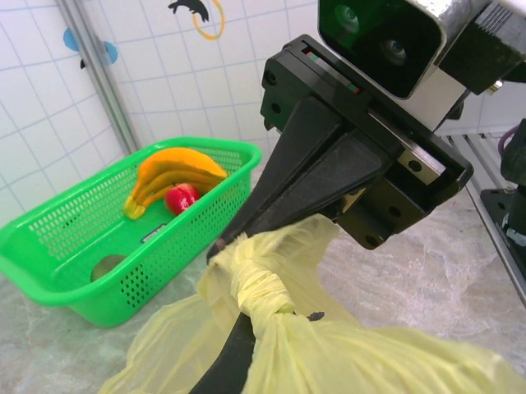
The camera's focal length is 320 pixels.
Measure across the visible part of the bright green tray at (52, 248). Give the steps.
True size ≈ 31.5 cm
Edges: (26, 294), (253, 167)
Size in the image = √((253 - 26)² + (294 - 167)²) = 260 px
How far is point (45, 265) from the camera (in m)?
0.489
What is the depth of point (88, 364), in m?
0.360
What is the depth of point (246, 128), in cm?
75.0
